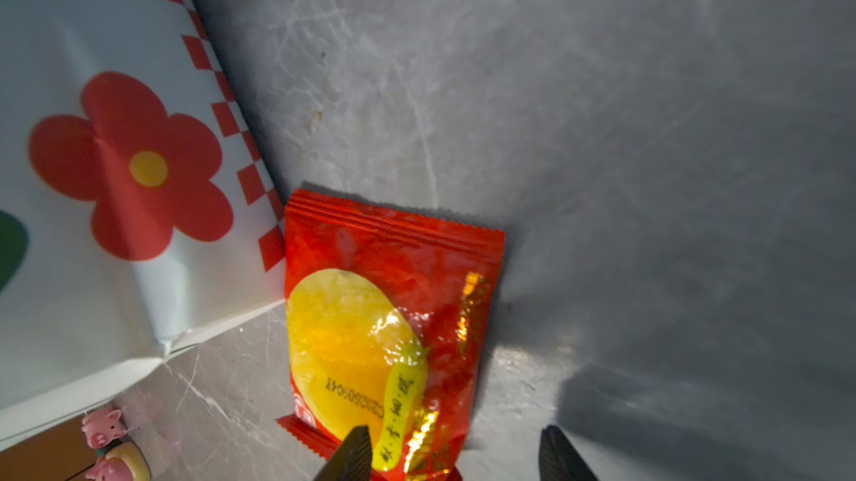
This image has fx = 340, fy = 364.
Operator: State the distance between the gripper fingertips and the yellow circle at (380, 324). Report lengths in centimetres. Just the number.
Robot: 3.9
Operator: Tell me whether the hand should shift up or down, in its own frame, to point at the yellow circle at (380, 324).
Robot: up
